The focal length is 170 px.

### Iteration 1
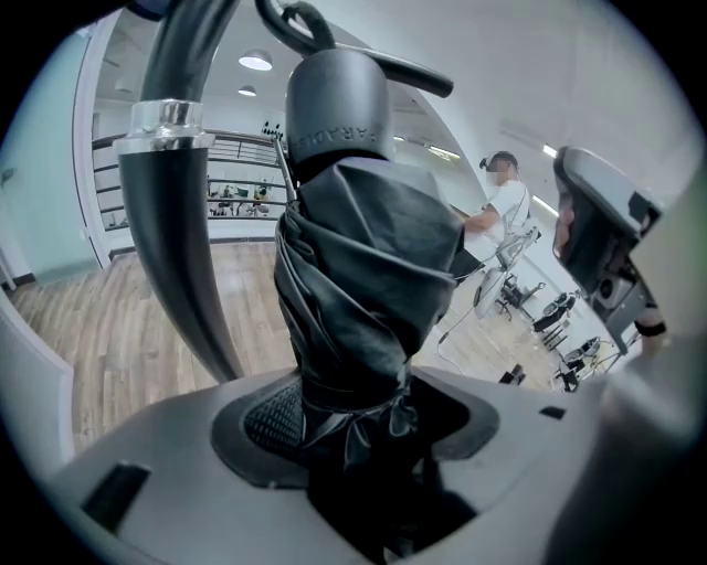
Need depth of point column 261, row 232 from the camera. Approx. 160.1 centimetres.
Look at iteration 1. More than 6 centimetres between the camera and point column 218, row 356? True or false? True.

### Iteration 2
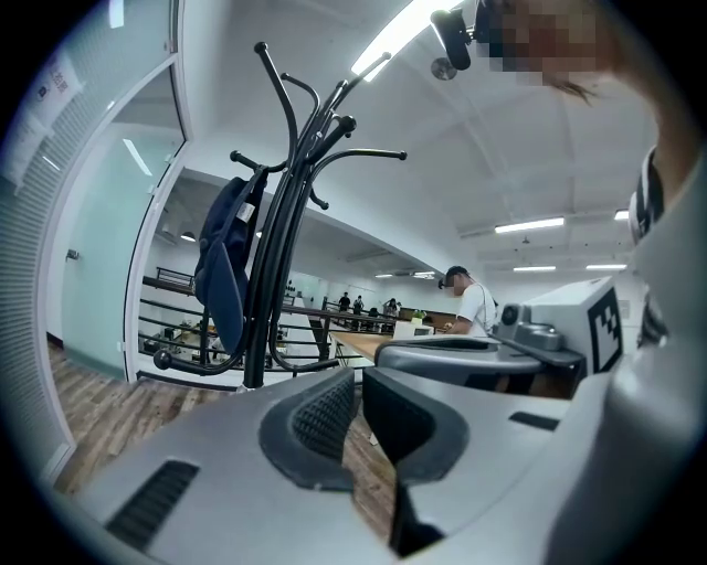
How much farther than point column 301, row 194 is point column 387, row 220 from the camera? Approx. 232.5 centimetres.
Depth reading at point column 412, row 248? Approx. 294.9 centimetres.
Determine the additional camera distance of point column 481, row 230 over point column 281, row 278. Approx. 320.5 centimetres.
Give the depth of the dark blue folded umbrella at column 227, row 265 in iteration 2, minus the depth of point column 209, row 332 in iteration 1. 5.3 centimetres.
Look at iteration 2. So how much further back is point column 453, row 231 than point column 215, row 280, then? Approx. 363.6 centimetres.
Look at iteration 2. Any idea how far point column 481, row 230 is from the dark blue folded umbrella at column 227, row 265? Approx. 479.8 centimetres.
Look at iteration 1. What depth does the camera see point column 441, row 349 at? Approx. 151.1 centimetres.
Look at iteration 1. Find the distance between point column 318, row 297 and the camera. Approx. 7.7 centimetres.
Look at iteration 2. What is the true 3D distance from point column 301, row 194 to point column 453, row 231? Approx. 455.3 centimetres.
